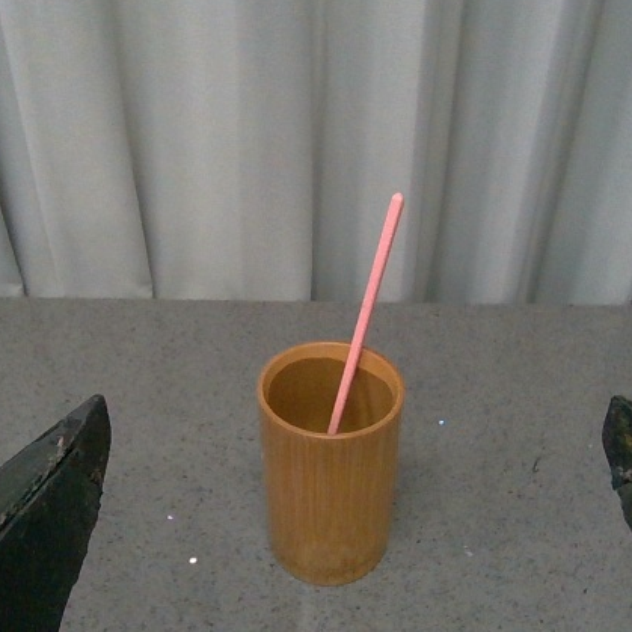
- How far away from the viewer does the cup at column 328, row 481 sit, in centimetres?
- 32.2 cm
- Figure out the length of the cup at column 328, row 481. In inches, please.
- 5.8 in
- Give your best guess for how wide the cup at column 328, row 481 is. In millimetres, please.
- 74 mm
